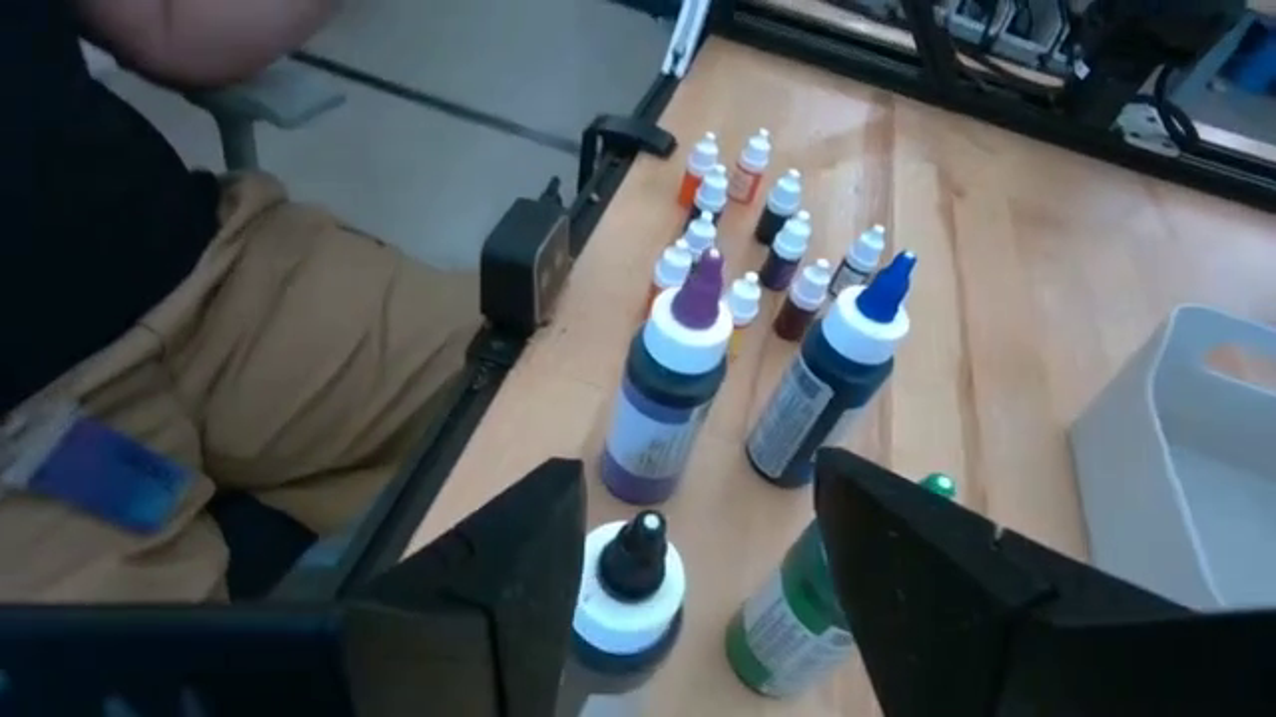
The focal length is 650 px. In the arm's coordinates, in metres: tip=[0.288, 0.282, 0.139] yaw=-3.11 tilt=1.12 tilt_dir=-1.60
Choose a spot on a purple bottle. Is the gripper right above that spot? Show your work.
Purple bottle: pixel (668, 399)
Spot straight below the gripper: (656, 596)
Offset right in the picture ≈ 0.008 m
Offset up in the picture ≈ 0.079 m
Picture right, in the arm's axes = (cos(yaw), sin(yaw)) = (cos(-3.11), sin(-3.11)) = (-1.000, -0.032)
Picture up, in the arm's axes = (-sin(yaw), cos(yaw)) = (0.032, -1.000)
Move = offset right × picture right + offset up × picture up = 0.008 × (-1.000, -0.032) + 0.079 × (0.032, -1.000) = (-0.005, -0.079) m
Goal = tip + move = (0.288, 0.282) + (-0.005, -0.079) = (0.283, 0.203) m
Distance to move = √((-0.005)² + (-0.079)²) = 0.079 m
Lined up (within 0.02 m)? 0.079 ≥ 0.02, so no
